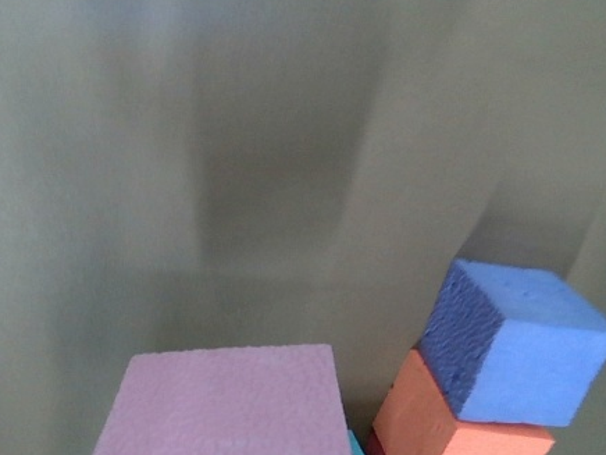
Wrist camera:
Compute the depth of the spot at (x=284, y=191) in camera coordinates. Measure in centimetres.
24.3 cm.
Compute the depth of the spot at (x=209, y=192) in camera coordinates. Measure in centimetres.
23.2 cm.
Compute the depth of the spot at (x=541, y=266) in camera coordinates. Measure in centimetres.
31.1 cm.
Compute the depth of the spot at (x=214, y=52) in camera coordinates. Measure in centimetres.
20.9 cm.
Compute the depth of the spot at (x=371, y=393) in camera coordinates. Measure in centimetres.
31.7 cm.
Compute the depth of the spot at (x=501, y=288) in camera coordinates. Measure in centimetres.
26.9 cm.
